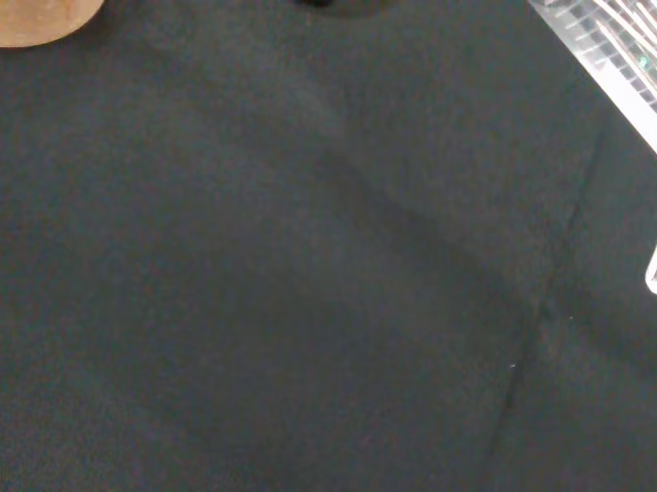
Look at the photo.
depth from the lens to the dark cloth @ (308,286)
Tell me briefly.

About 23.9 centimetres from the camera.

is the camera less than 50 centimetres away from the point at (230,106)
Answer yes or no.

yes

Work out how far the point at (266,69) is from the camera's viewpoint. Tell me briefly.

Close to 25.7 centimetres.

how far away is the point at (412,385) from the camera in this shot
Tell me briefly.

24.6 centimetres or so.

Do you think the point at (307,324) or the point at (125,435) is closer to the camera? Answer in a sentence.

The point at (125,435) is closer.

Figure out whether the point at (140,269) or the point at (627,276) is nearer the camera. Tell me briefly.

Closer: the point at (140,269)

